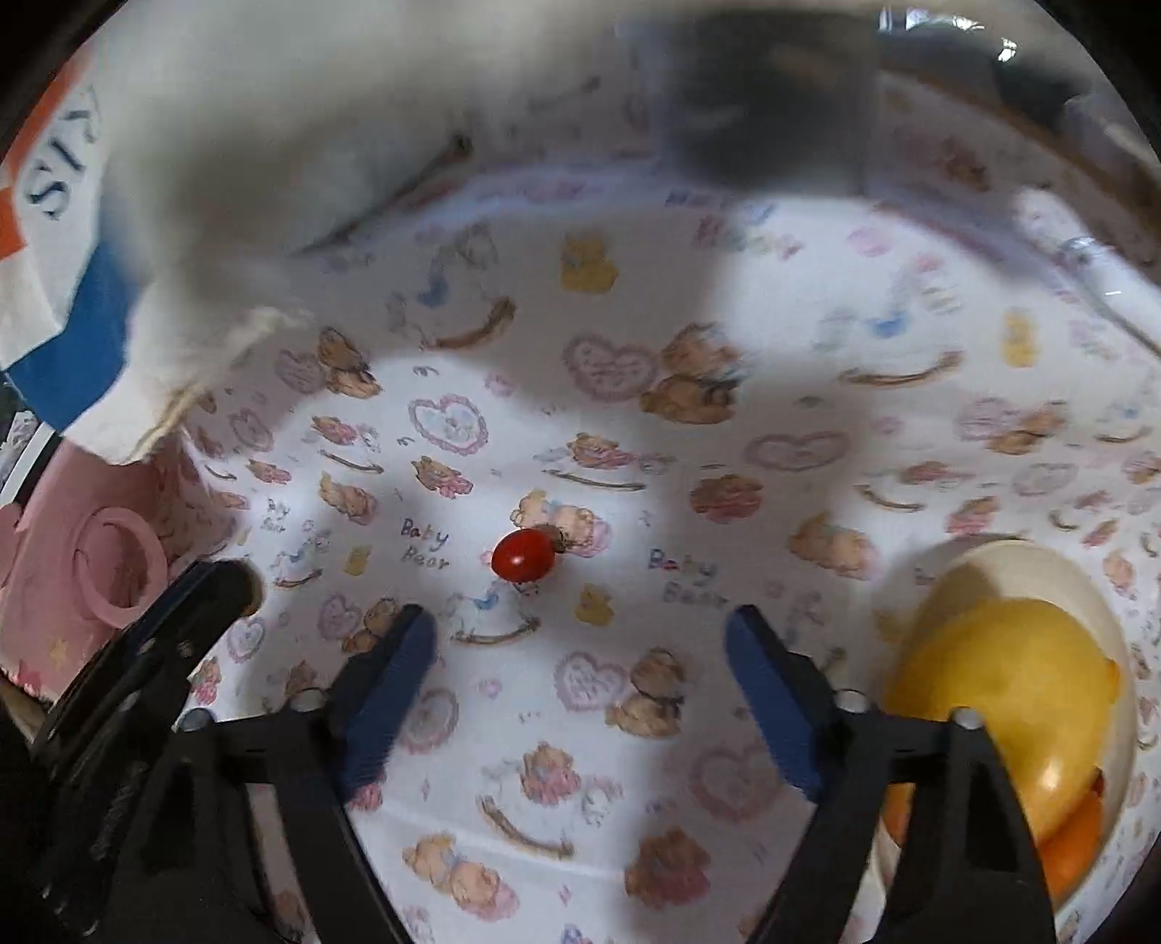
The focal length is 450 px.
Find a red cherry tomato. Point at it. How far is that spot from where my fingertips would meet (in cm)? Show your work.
Where the fingertips would meet: at (584, 612), depth ≈ 12.9 cm
Red cherry tomato: at (524, 556), depth ≈ 19.0 cm
Forward = object depth − fingertip depth = 19.0 − 12.9 = 6.1 cm
Right of the fingertips ≈ -2.5 cm
Down from the fingertips ≈ -0.8 cm
Total distance = √(forward² + right² + down²) = √(6.1² + (-2.5)² + (-0.8)²) = 6.6 cm
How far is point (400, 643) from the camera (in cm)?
8.9
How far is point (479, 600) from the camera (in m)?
0.197
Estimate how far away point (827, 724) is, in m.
0.063
